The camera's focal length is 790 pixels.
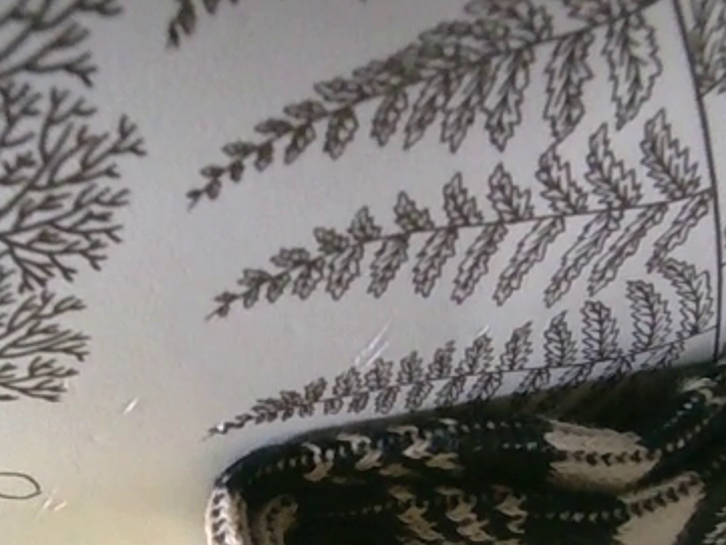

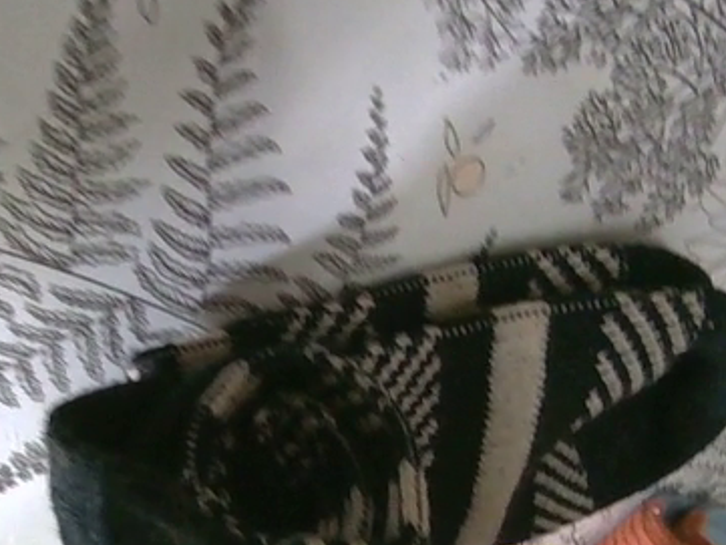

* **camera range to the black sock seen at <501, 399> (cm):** 16.3
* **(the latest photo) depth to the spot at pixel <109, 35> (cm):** 10.4
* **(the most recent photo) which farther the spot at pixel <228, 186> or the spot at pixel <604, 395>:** spot at pixel <604, 395>
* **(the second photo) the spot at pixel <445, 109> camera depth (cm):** 13.8
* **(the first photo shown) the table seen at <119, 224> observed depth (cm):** 5.6
